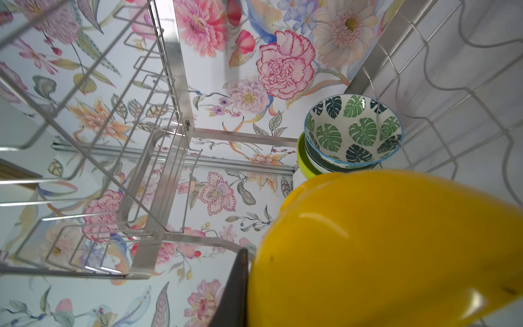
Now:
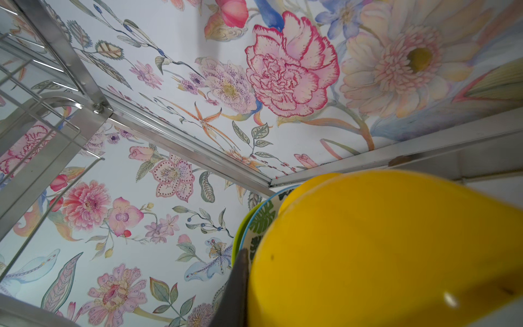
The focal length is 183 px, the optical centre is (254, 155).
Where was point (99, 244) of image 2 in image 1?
[179, 270]
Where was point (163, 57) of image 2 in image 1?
[199, 95]
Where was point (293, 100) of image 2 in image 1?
[293, 82]
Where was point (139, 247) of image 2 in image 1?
[211, 261]
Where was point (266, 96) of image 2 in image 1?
[274, 89]
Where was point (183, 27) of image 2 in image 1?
[214, 67]
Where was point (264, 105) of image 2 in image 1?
[274, 96]
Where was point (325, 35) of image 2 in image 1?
[300, 33]
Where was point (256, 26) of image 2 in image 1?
[260, 46]
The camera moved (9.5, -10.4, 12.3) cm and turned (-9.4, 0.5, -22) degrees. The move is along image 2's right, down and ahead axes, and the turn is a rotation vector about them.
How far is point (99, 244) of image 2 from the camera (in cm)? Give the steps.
Match in image 1: (179, 270)
Lens distortion: small, but non-square pixels can throw off triangulation
Estimated depth ≈ 53.2 cm
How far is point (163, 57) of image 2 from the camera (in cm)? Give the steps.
Match in image 1: (199, 95)
Lens distortion: small, but non-square pixels can throw off triangulation
Estimated depth ≈ 33.2 cm
